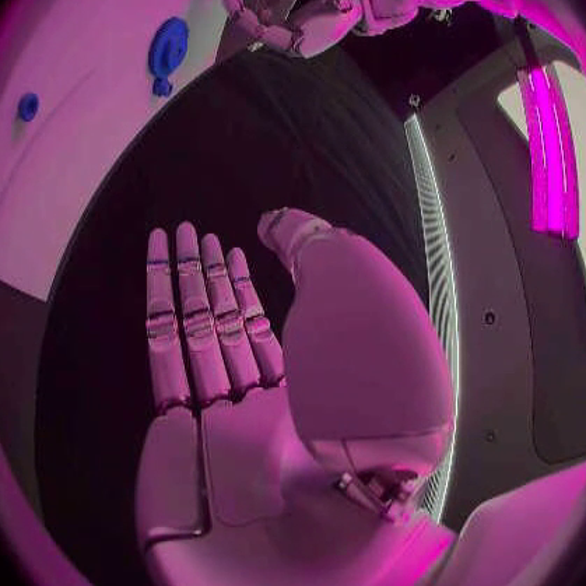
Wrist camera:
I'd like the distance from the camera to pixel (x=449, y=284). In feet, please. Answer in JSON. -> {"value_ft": 4.1}
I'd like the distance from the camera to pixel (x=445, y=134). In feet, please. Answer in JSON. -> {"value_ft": 4.4}
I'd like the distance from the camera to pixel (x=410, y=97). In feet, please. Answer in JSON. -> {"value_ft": 5.4}
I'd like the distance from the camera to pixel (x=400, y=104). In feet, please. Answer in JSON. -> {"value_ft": 5.8}
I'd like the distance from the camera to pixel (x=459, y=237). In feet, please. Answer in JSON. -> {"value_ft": 4.0}
